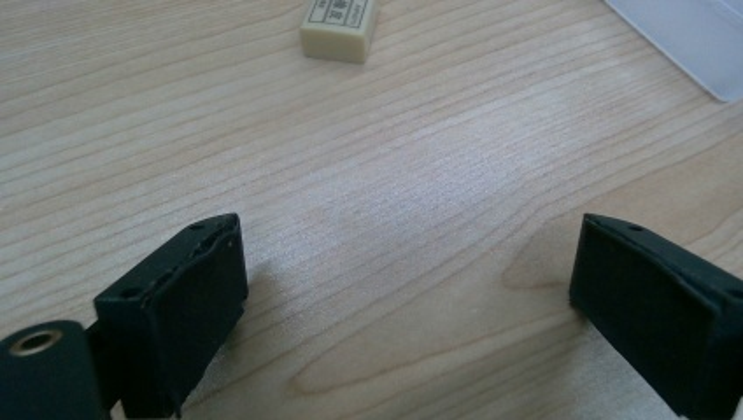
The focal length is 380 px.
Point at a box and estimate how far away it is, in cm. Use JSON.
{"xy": [693, 41], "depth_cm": 14.2}
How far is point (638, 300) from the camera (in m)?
0.070
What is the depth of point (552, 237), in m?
0.107
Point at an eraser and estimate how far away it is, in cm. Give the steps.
Position in the image: (340, 28)
Edge pixels: (300, 32), (372, 32)
Size in pixels = 372 − 300 = 72 px
Actual size ≈ 2.4 cm
Distance from the camera = focal length × actual size ÷ size in pixels = 380 × 2.4 ÷ 72 = 12.7 cm
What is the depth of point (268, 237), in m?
0.107
